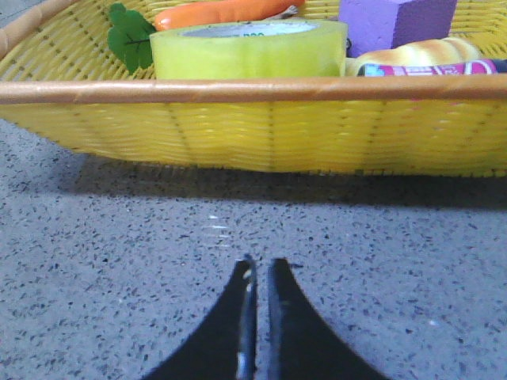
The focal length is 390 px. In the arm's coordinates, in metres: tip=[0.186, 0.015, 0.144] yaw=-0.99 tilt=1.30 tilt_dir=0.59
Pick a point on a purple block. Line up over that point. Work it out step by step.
Purple block: at (381, 24)
Spot straight below the gripper: (265, 356)
Error right in the picture ≈ 0.095 m
Error up in the picture ≈ 0.214 m
Picture right, in the arm's axes = (cos(yaw), sin(yaw)) = (cos(-0.99), sin(-0.99)) = (0.549, -0.836)
Picture up, in the arm's axes = (-sin(yaw), cos(yaw)) = (0.836, 0.549)
Move = error right × picture right + error up × picture up = 0.095 × (0.549, -0.836) + 0.214 × (0.836, 0.549) = (0.231, 0.038) m
New position = tip + move = (0.186, 0.015) + (0.231, 0.038) = (0.417, 0.053) m
Distance to move = √(0.231² + 0.038²) = 0.234 m
Already lined up (within 0.02 m)? 0.234 ≥ 0.02, so no
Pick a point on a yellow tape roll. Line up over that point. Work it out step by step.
Yellow tape roll: at (277, 47)
Spot straight below the gripper: (265, 356)
Error right in the picture ≈ 0.014 m
Error up in the picture ≈ 0.109 m
Picture right, in the arm's axes = (cos(yaw), sin(yaw)) = (cos(-0.99), sin(-0.99)) = (0.549, -0.836)
Picture up, in the arm's axes = (-sin(yaw), cos(yaw)) = (0.836, 0.549)
Move = error right × picture right + error up × picture up = 0.014 × (0.549, -0.836) + 0.109 × (0.836, 0.549) = (0.099, 0.048) m
New position = tip + move = (0.186, 0.015) + (0.099, 0.048) = (0.285, 0.063) m
Distance to move = √(0.099² + 0.048²) = 0.110 m
Already lined up (within 0.02 m)? 0.110 ≥ 0.02, so no
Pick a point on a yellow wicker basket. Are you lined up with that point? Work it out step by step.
Yellow wicker basket: at (67, 91)
Spot straight below the gripper: (265, 356)
Error right in the picture ≈ -0.076 m
Error up in the picture ≈ 0.080 m
Picture right, in the arm's axes = (cos(yaw), sin(yaw)) = (cos(-0.99), sin(-0.99)) = (0.549, -0.836)
Picture up, in the arm's axes = (-sin(yaw), cos(yaw)) = (0.836, 0.549)
Move = error right × picture right + error up × picture up = -0.076 × (0.549, -0.836) + 0.080 × (0.836, 0.549) = (0.025, 0.107) m
New position = tip + move = (0.186, 0.015) + (0.025, 0.107) = (0.211, 0.122) m
Distance to move = √(0.025² + 0.107²) = 0.110 m
Lined up (within 0.02 m)? 0.110 ≥ 0.02, so no
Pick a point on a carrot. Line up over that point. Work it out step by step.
Carrot: at (224, 11)
Spot straight below the gripper: (265, 356)
Error right in the picture ≈ -0.021 m
Error up in the picture ≈ 0.283 m
Picture right, in the arm's axes = (cos(yaw), sin(yaw)) = (cos(-0.99), sin(-0.99)) = (0.549, -0.836)
Picture up, in the arm's axes = (-sin(yaw), cos(yaw)) = (0.836, 0.549)
Move = error right × picture right + error up × picture up = -0.021 × (0.549, -0.836) + 0.283 × (0.836, 0.549) = (0.225, 0.173) m
New position = tip + move = (0.186, 0.015) + (0.225, 0.173) = (0.411, 0.188) m
Distance to move = √(0.225² + 0.173²) = 0.284 m
Already lined up (within 0.02 m)? 0.284 ≥ 0.02, so no
